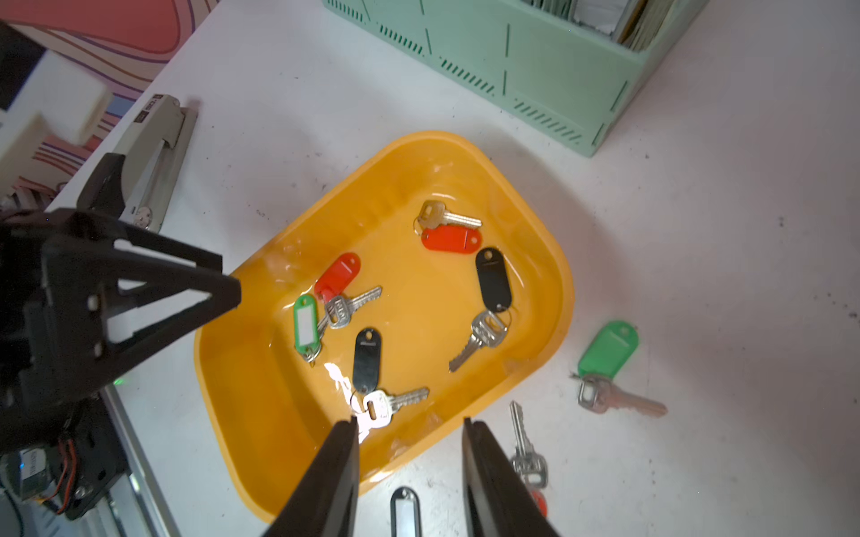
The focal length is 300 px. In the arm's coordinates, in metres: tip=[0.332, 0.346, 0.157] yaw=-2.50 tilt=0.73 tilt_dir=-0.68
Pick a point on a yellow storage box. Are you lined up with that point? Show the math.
Yellow storage box: pixel (558, 279)
Spot straight below the gripper: (456, 386)
Offset right in the image ≈ 0.066 m
Offset up in the image ≈ 0.064 m
Image right, in the arm's axes = (cos(yaw), sin(yaw)) = (cos(-2.50), sin(-2.50)) = (-0.801, -0.598)
Image up, in the arm's axes = (-sin(yaw), cos(yaw)) = (0.598, -0.801)
Move = offset right × image right + offset up × image up = 0.066 × (-0.801, -0.598) + 0.064 × (0.598, -0.801) = (-0.015, -0.091) m
Goal = tip + move = (0.332, 0.346) + (-0.015, -0.091) = (0.317, 0.255) m
Length of the move = √((-0.015)² + (-0.091)²) = 0.092 m
Lined up (within 0.02 m)? 0.092 ≥ 0.02, so no
